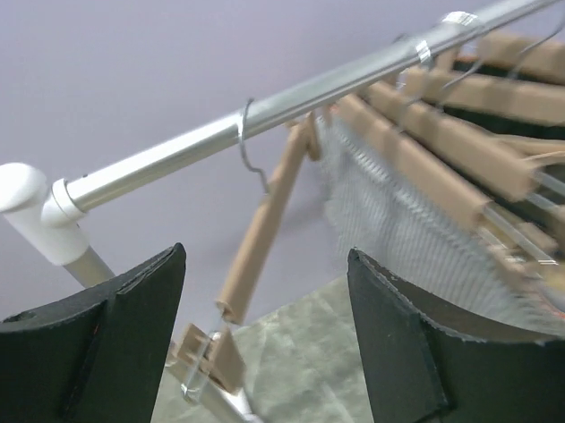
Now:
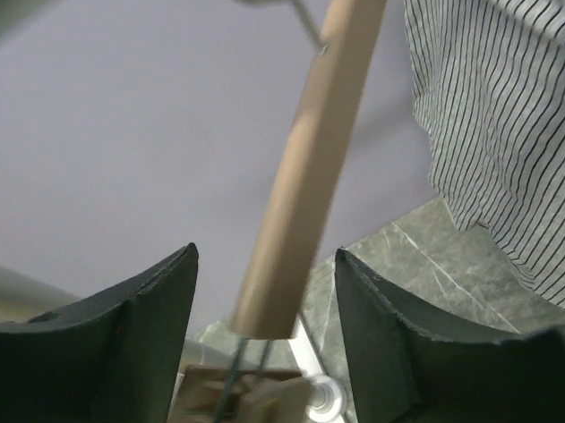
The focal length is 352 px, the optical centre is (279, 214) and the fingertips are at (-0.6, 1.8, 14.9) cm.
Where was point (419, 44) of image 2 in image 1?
[327, 168]
